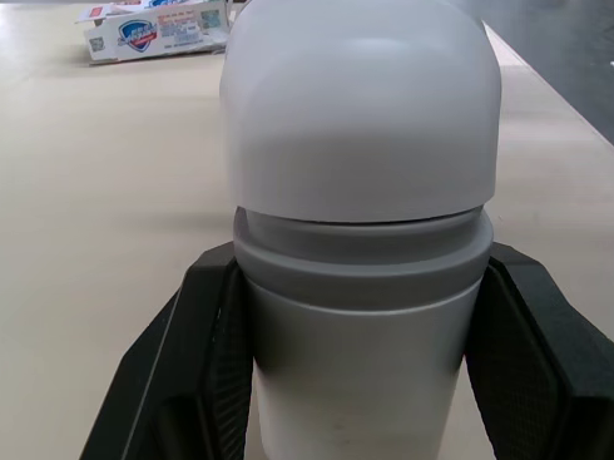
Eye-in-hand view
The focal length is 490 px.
- dist pixel (x=375, y=410) to pixel (x=377, y=163)?
(1) 1.7 in (2) 0.8 in
- 1
- Say which is nearer to the lens: pixel (x=98, y=69) or pixel (x=350, y=339).
(1) pixel (x=98, y=69) (2) pixel (x=350, y=339)
- 2
- How far away from the viewer does pixel (x=206, y=20) sit?
(1) 2.6 in (2) 15.1 in (3) 8.4 in (4) 4.7 in
- 2
- How far into the scene is pixel (x=375, y=410), counting from the camera?
(1) 1.5 in (2) 3.2 in (3) 6.8 in
- 2
- what depth is pixel (x=325, y=332) at
(1) 2.8 in (2) 1.6 in
- 1
- camera to pixel (x=449, y=288) distance pls
(1) 2.7 in (2) 6.0 in
- 1
- What is the Euclidean distance between pixel (x=350, y=339) and pixel (x=98, y=69)?
(1) 27.0 in (2) 13.8 in
- 2
- What's the distance from my viewpoint to pixel (x=377, y=163)?
(1) 3.6 in (2) 5.2 in (3) 7.6 in (4) 2.5 in
- 4
